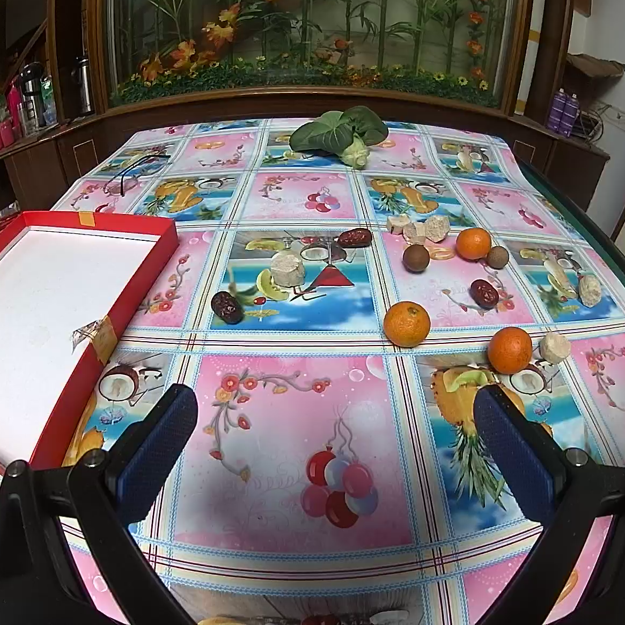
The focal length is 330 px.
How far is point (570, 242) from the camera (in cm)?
36.4
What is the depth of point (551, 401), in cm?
19.4
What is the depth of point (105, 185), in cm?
39.1
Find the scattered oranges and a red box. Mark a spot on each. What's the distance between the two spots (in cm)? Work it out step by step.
Scattered oranges: at (407, 323), depth ≈ 21.4 cm
Red box: at (88, 220), depth ≈ 28.2 cm
Offset in the image plane ≈ 33.3 cm
Depth offset = 28.2 − 21.4 = 6.8 cm
Total distance = √(offset in the image plane² + depth offset²) = √(33.3² + 6.8²) = 34.0 cm
